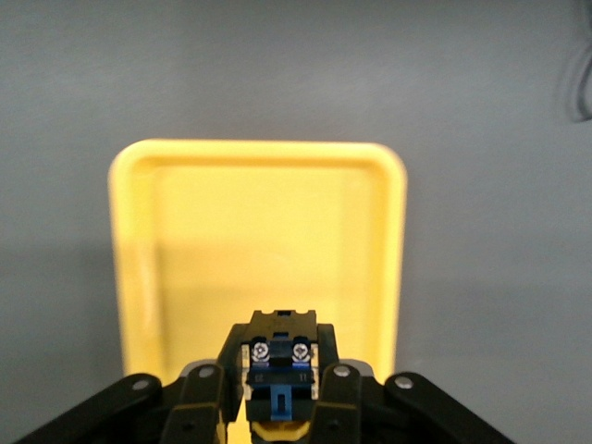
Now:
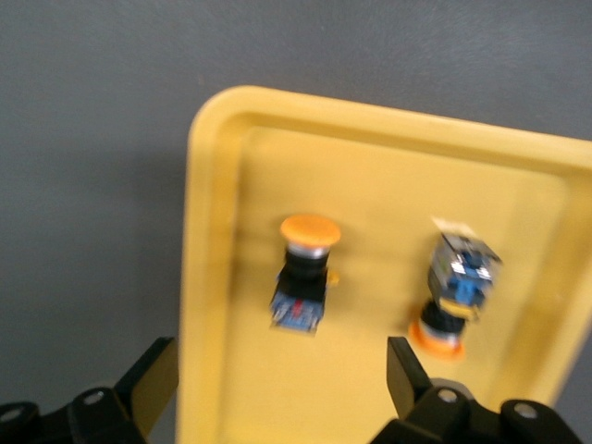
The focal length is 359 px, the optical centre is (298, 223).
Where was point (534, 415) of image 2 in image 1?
on the gripper
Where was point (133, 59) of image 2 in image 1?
[64, 133]
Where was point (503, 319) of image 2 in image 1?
[357, 274]
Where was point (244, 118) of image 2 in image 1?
[146, 161]
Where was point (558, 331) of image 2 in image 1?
[383, 270]
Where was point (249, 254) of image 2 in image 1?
[168, 259]
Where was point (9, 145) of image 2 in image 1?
out of view
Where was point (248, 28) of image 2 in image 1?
[142, 104]
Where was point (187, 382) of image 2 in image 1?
[132, 368]
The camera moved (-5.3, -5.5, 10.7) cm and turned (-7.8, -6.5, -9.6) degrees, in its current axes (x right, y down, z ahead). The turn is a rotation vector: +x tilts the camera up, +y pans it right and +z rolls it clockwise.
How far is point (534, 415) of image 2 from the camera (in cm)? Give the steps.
Match in image 1: it moves with the camera, so can't triangulate
Depth by eye ≈ 9.2 cm
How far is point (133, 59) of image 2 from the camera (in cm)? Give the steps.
Match in image 1: (64, 133)
Lens distortion: small
With the camera's turn undone = (64, 133) rotated by (7.8, 6.5, 9.6) degrees = (130, 52)
Shift in y = 52 − 59 = -7 px, too small to triangulate
Depth by eye ≈ 23.4 cm
